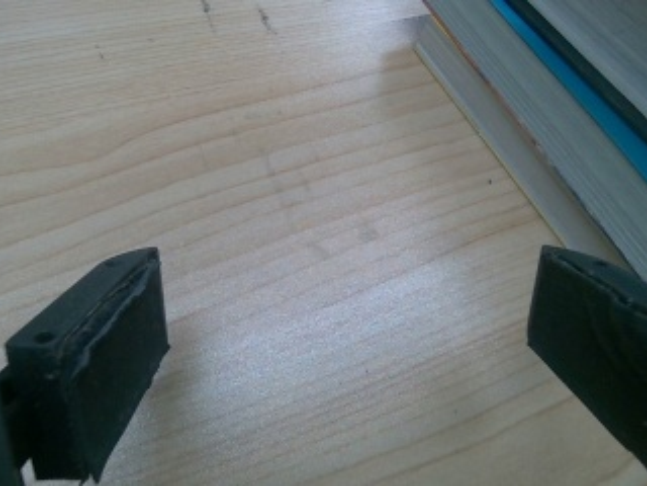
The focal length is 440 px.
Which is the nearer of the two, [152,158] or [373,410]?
[373,410]

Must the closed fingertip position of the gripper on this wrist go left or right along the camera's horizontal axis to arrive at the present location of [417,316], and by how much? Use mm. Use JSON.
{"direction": "right", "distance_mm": 23}

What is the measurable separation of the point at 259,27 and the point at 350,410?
0.470ft

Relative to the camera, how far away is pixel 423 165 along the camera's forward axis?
15.0cm

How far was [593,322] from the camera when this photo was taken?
0.078 meters

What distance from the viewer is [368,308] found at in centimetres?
12.4

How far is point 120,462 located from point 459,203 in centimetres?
12.0

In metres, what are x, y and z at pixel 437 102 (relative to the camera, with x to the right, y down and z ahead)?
(0.042, -0.052, 0.164)

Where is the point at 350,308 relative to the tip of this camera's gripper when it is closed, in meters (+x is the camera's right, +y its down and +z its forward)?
(0.004, 0.011, 0.009)

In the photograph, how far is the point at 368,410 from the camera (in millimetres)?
112

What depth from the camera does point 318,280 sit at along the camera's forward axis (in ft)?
0.412

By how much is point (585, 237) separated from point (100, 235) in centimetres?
14.2

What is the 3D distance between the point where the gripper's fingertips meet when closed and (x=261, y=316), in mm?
24

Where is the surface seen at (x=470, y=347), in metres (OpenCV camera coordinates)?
(0.040, 0.029, 0.123)

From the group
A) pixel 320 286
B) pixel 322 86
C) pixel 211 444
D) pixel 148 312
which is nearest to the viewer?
pixel 148 312

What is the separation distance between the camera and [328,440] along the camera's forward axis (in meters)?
0.107

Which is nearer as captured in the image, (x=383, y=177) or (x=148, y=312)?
(x=148, y=312)

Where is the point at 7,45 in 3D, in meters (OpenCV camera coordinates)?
(-0.113, -0.070, 0.149)

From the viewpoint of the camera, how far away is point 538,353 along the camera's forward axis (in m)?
0.094

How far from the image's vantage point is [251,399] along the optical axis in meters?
0.109

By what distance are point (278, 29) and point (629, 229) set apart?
0.137 m

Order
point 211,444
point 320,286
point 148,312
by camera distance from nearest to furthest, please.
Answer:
point 148,312, point 211,444, point 320,286

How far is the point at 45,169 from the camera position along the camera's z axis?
12.9 cm

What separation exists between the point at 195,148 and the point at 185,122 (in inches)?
0.46

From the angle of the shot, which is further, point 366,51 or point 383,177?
point 366,51

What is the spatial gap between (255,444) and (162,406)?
0.025m

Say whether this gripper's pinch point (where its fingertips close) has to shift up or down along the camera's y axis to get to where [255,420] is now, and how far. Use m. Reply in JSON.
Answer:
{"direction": "down", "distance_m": 0.036}
